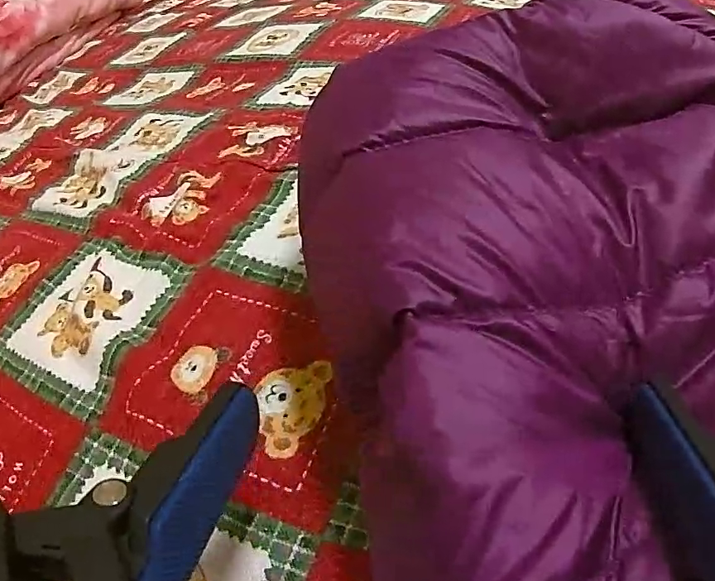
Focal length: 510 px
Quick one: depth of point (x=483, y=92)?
5.4 inches
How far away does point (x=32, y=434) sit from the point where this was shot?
6.6 inches
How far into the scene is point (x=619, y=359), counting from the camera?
4.1 inches
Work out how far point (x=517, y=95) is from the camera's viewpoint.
5.5 inches
